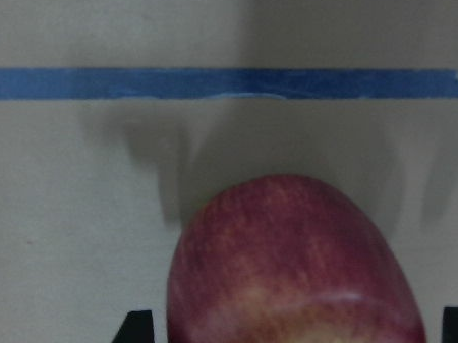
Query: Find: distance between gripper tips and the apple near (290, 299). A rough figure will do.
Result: 0.05 m.
